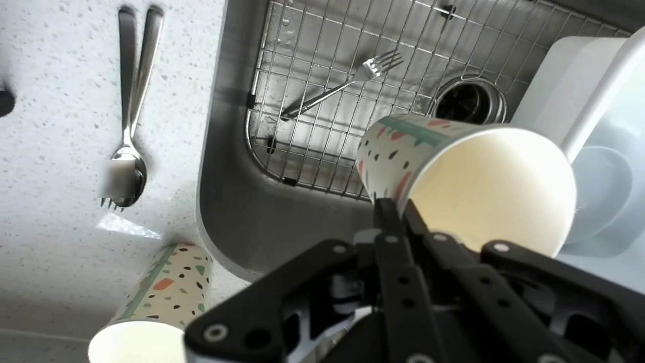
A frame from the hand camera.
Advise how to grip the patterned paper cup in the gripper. Hold it gently so that its thin wall isn't crushed.
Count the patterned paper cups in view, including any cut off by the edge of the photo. Two cups
Estimate the distance from the camera to the cup at [468, 177]. Measure in mm. 213 millimeters
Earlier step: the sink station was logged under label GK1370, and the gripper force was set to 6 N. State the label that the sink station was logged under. GK1370
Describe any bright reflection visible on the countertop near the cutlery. There is a small bright patch of glare on the countertop just below the cutlery.
